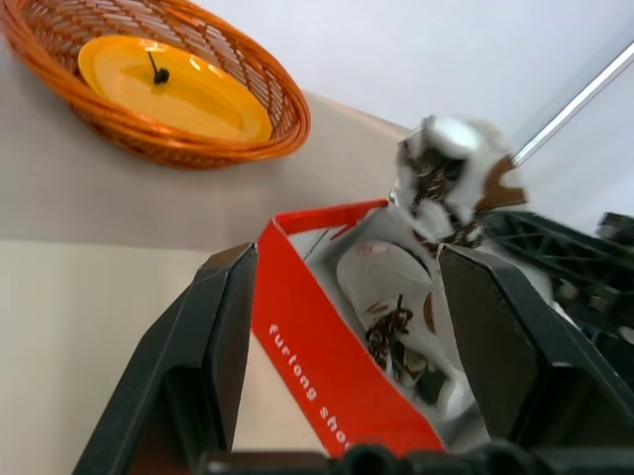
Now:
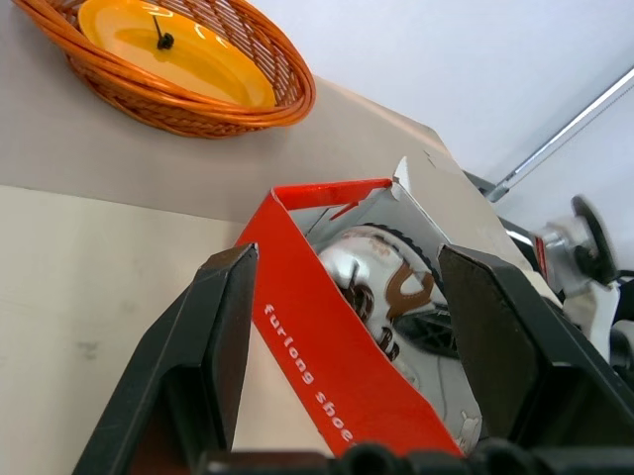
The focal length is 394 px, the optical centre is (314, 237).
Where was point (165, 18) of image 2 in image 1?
[160, 53]
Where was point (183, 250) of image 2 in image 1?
hidden
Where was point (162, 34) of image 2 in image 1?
[158, 69]
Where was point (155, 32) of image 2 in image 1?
[150, 67]
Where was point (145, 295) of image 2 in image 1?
hidden
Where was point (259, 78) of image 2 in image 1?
[253, 104]
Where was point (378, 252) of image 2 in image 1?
moved
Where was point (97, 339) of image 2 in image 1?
hidden
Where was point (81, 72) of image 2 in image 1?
[84, 118]
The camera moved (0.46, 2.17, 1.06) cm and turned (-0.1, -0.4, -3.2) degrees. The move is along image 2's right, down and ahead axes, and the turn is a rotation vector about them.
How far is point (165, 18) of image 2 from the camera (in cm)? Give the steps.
Same point in image 1: (160, 53)
Lens distortion: small
Corrected for the turn = (160, 53) rotated by (0.1, 0.4, 3.2) degrees = (174, 44)
Shift in y = 44 - 18 = 26 px
Pixels from centre = 44 - 237 = -193 px
Depth = (focal length * move down - pixels from centre * move ahead) / shift = (394 * 2.17 - (-193) * 1.06) / 26 = (854.98 - (-204.58)) / 26 = 1059.56 / 26 = 40.8 cm
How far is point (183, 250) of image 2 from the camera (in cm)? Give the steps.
Same point in image 1: hidden, so can't triangulate
Depth: about 26.9 cm
